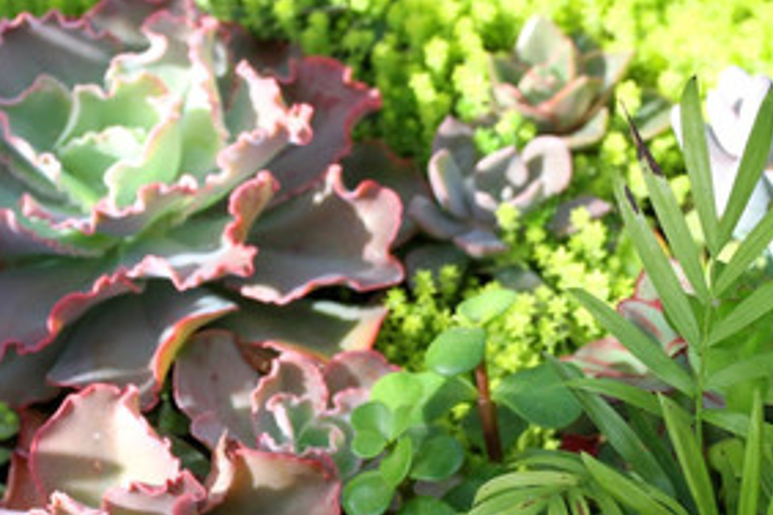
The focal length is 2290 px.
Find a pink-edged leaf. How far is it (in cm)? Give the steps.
Location: (135, 338)
Edges: (47, 376), (231, 299)
Span in pixels = √((231 − 47)² + (376 − 299)²) = 199 px
True span ≈ 6.5 cm
Distance from the camera = focal length × true span ÷ span in pixels = 2290 × 6.5 ÷ 199 = 74.8 cm
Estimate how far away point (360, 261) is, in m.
0.764
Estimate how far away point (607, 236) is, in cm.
80.8
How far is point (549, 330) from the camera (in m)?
0.758
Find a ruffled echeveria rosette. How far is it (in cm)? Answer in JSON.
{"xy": [121, 204], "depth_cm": 75.6}
